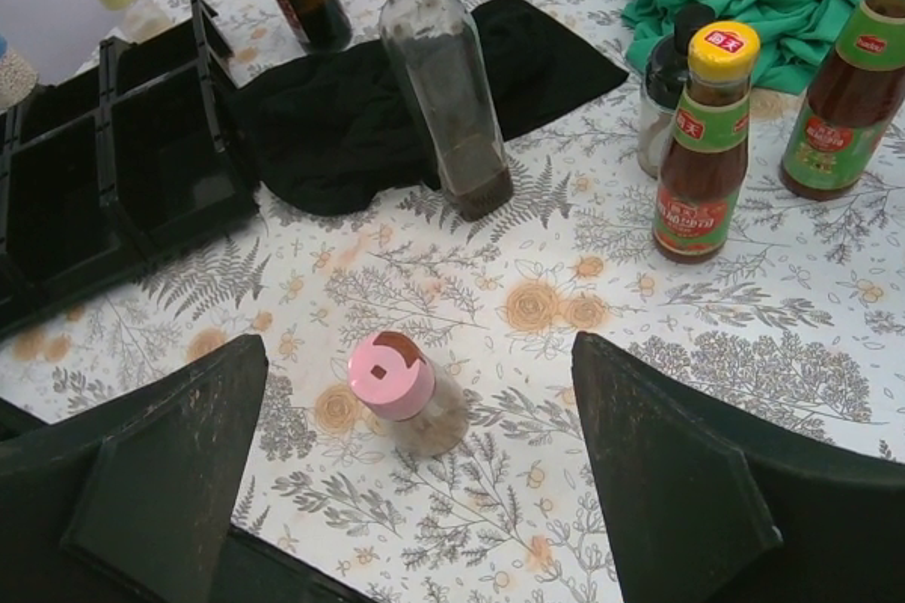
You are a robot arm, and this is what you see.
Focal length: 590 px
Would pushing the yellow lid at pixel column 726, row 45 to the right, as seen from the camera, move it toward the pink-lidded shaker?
No.
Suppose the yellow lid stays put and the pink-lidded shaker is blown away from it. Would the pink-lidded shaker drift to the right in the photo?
No.
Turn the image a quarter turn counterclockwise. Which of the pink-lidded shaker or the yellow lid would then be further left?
The yellow lid.
